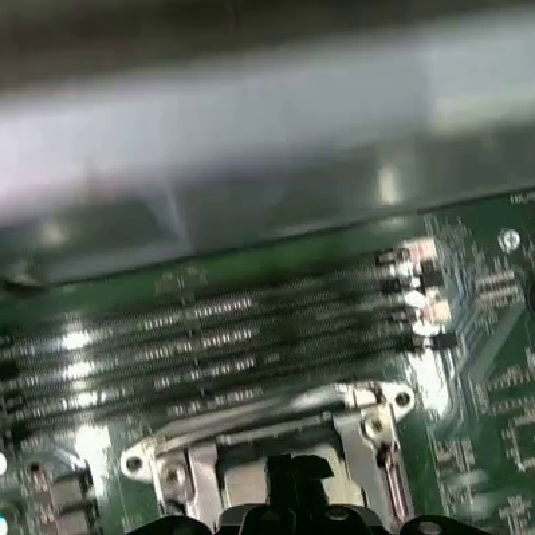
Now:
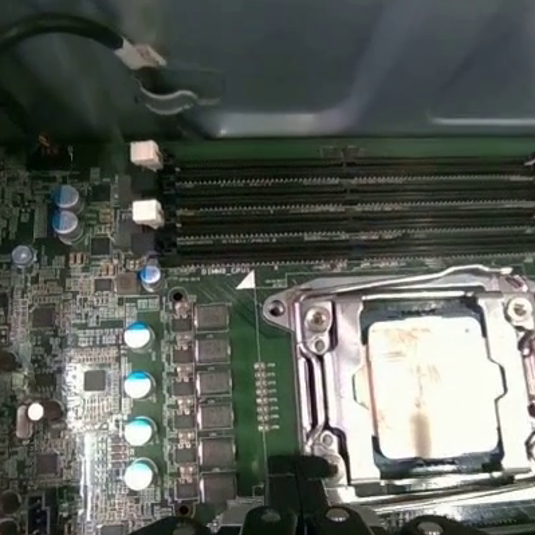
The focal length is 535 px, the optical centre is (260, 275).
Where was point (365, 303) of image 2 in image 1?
[219, 449]
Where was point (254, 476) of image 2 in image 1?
out of view
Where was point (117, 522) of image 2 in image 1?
out of view
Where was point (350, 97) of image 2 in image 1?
[169, 244]
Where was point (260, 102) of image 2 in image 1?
[76, 260]
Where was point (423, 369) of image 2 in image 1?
hidden
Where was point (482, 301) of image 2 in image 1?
[338, 423]
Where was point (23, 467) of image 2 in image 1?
out of view
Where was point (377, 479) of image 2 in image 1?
out of view
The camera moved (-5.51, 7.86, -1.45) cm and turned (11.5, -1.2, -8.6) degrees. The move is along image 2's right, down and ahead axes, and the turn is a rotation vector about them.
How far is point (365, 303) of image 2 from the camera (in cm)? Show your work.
In image 1: (219, 449)
Lens distortion: small
Without the rotation = (219, 449) rotated by (-11.5, 1.2, 8.6) degrees = (191, 569)
Parallax in y = 569 − 303 = 266 px
Pixels from centre = 569 − 275 = 294 px
Depth = (focal length × move down − pixels from centre × move ahead) ÷ parallax = (535 × 7.86 − 294 × (-1.45)) ÷ 266 = (4205.1 − (-426.3)) ÷ 266 = 4631.4 ÷ 266 = 17.4 cm
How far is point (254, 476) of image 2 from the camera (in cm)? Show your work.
In image 1: out of view, so can't triangulate
Depth ≈ 16.4 cm
